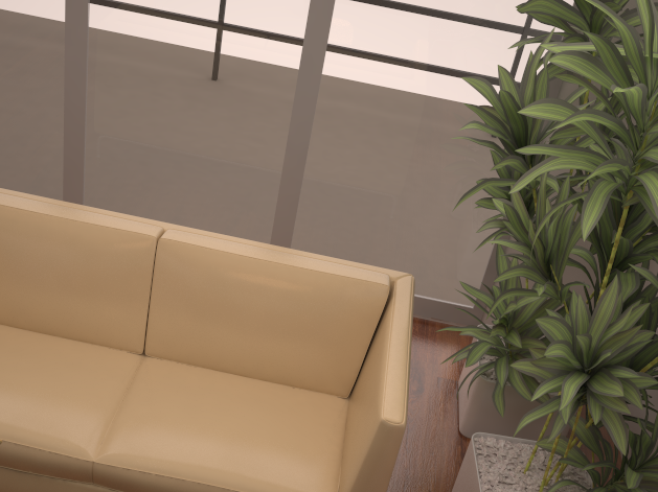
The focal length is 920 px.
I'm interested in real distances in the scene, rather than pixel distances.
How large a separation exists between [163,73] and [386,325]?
5.71 ft

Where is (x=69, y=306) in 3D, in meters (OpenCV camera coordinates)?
(-0.91, 0.21, 3.18)

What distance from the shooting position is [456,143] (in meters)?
4.13

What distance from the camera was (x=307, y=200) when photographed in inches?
170

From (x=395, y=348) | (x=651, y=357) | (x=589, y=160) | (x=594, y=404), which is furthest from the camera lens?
(x=651, y=357)

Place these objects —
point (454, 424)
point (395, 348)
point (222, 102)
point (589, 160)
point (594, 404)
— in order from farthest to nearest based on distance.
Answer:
1. point (222, 102)
2. point (454, 424)
3. point (395, 348)
4. point (594, 404)
5. point (589, 160)

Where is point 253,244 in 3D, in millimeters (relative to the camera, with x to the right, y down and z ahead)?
(-265, -3, 3266)

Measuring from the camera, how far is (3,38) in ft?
13.5

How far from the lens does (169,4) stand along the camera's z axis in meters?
3.98

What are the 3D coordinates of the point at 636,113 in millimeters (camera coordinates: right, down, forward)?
(749, -318, 2364)

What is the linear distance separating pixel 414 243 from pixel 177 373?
1.57 m

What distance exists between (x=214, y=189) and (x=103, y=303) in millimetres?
1281

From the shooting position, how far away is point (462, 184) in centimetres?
421

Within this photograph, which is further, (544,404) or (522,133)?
(522,133)

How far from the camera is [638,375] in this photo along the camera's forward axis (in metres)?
2.56

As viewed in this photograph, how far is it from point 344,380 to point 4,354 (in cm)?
118

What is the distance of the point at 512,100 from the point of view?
3.08 meters

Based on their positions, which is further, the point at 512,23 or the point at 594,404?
the point at 512,23

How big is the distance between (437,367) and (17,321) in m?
1.91

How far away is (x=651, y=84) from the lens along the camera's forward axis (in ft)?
7.66

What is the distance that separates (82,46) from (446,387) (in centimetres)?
218

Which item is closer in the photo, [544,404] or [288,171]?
[544,404]

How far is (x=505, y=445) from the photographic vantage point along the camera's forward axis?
11.1ft
